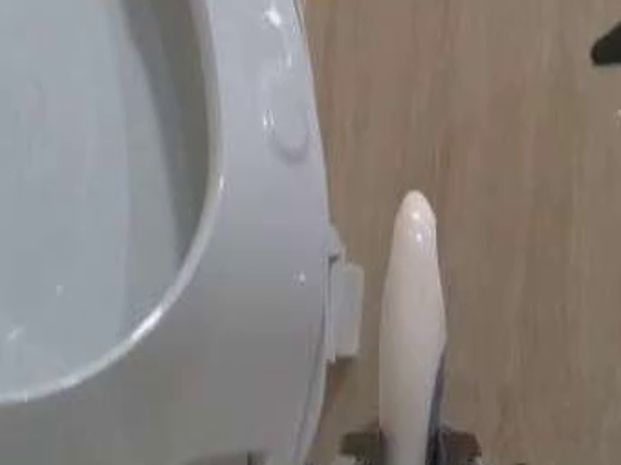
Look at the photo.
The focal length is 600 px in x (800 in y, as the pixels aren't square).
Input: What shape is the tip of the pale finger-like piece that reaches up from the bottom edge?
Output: Rounded, tapering to a blunt point
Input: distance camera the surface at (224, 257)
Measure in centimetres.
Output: Roughly 33.0 cm.
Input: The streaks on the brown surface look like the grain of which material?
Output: Wood
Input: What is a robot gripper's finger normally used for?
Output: It is used to grasp and hold objects.
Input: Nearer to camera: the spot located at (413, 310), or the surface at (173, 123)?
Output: The spot located at (413, 310).
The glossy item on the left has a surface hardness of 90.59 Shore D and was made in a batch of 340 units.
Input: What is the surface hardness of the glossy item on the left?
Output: Its surface hardness is 90.59 Shore D.
